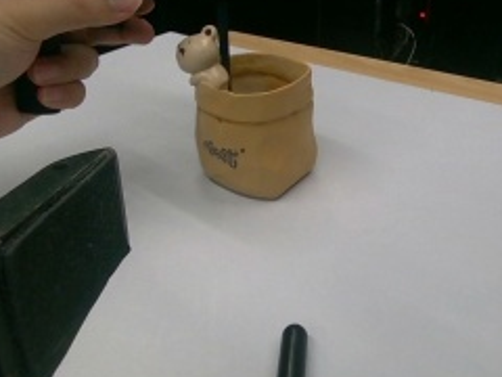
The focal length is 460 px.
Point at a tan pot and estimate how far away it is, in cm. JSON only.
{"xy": [254, 124], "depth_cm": 27.2}
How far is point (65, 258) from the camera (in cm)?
7.0
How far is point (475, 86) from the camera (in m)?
0.491
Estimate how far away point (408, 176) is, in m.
0.319
